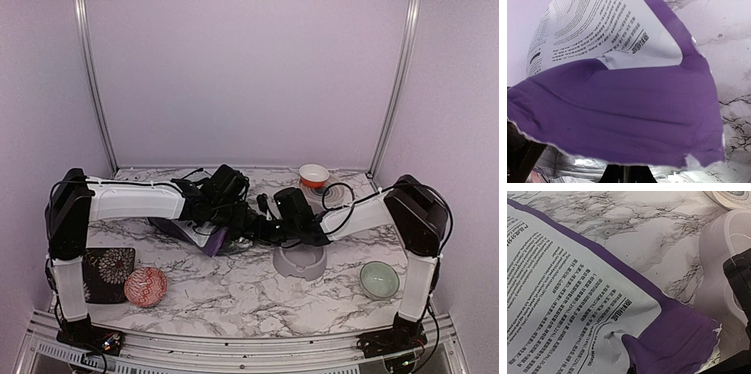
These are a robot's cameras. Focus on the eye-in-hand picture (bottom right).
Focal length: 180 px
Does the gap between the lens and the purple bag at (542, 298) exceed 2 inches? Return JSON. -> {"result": true}
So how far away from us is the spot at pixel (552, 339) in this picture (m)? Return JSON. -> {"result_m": 0.112}
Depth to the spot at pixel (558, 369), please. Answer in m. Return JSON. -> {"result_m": 0.096}
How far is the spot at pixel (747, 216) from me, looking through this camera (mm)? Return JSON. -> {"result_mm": 230}
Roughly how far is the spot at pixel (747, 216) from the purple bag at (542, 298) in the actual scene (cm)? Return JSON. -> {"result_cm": 29.5}
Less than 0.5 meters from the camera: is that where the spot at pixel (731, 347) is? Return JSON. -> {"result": true}
